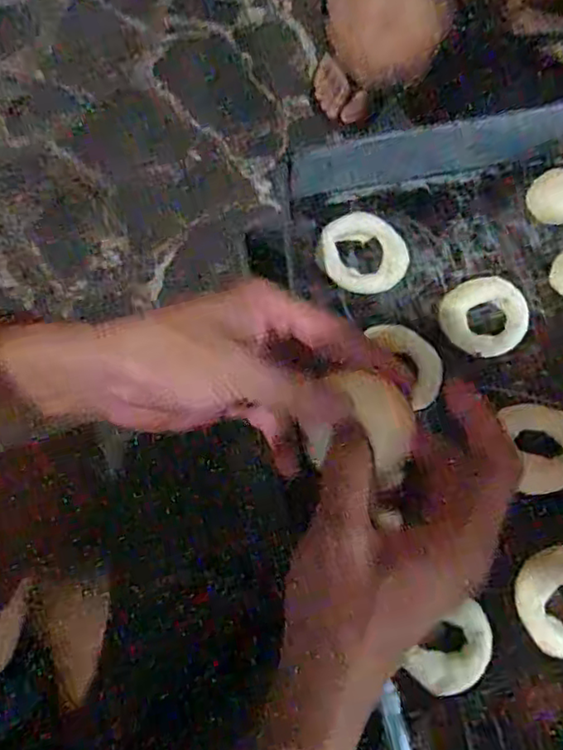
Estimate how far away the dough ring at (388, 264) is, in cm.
59.6
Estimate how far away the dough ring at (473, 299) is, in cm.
56.8
